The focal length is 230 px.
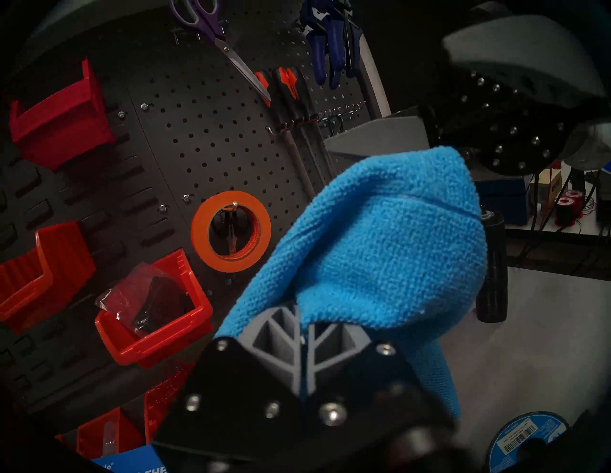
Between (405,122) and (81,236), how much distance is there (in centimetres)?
40.0

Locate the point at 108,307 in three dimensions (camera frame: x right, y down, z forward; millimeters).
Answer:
(-194, 69, 200)

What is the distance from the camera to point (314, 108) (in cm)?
41.9

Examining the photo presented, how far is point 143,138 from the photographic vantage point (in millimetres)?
307

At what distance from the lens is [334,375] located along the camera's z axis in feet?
0.213

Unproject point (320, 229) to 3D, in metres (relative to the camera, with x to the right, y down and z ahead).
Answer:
(0.007, -0.003, 0.093)

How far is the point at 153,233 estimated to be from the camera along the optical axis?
0.325m

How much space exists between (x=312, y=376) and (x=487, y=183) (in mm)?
778

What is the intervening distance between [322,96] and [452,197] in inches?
18.08

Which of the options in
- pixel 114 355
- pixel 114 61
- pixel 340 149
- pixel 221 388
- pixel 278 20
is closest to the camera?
pixel 221 388

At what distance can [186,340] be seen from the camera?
22.6cm

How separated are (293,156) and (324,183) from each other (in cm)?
8.2

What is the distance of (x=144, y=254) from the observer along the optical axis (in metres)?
0.321

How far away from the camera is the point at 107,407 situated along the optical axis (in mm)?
287

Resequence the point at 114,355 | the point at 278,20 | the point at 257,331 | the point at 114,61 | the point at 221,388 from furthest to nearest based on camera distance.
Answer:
the point at 278,20 > the point at 114,61 > the point at 114,355 > the point at 257,331 > the point at 221,388

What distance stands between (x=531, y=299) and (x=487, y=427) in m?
0.277

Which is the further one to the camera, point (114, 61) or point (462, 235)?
point (114, 61)

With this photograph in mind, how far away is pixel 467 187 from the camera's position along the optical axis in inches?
3.04

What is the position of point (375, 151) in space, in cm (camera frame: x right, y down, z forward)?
(4.2, -5.2, 13.6)

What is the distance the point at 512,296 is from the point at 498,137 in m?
0.449

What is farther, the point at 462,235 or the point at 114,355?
the point at 114,355

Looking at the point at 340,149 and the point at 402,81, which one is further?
the point at 402,81

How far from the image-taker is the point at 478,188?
0.630 m
